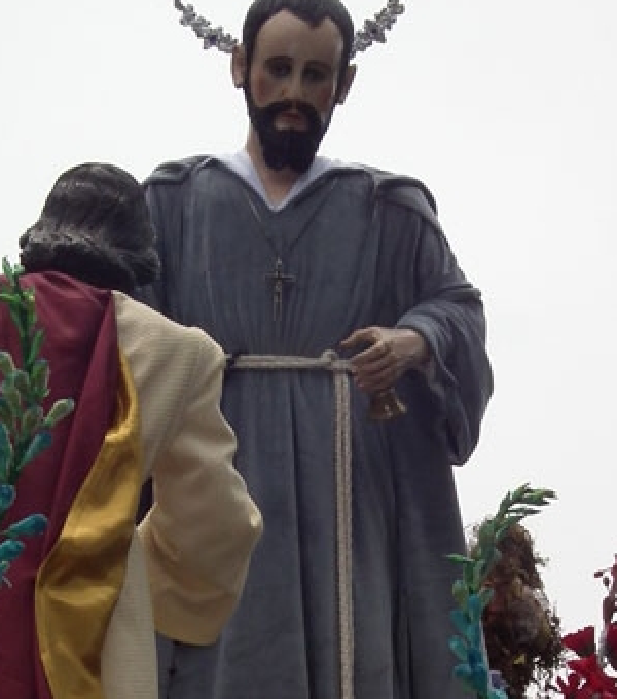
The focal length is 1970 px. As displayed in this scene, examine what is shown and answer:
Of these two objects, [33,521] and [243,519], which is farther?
[243,519]

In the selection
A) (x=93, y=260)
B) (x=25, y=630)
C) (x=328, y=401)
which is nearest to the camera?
(x=25, y=630)

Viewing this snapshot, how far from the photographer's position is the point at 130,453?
3.70 meters

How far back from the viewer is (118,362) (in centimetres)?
378

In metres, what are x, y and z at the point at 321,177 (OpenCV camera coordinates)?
(0.04, -0.45, 5.24)

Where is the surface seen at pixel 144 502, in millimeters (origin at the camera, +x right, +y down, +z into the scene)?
(-410, 384, 4935)

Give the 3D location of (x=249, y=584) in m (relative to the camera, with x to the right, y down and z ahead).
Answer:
(-0.14, 0.57, 4.74)

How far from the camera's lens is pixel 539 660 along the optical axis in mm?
7030

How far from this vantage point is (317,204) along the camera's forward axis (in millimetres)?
5205

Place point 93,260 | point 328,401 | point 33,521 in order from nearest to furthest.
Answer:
point 33,521 < point 93,260 < point 328,401

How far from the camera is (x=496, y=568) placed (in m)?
6.92

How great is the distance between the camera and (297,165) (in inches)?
207

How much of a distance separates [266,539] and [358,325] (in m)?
0.65

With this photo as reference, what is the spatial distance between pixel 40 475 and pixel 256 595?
1222mm

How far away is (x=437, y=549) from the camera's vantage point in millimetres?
4954

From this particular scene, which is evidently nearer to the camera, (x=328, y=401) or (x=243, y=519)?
(x=243, y=519)

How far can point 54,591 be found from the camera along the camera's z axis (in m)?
3.52

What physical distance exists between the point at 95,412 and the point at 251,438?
126cm

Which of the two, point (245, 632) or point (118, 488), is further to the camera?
point (245, 632)

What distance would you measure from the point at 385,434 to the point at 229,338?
471 millimetres

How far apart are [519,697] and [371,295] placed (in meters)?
2.30

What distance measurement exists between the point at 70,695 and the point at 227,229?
1.95 metres

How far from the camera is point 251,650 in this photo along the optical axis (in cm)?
466
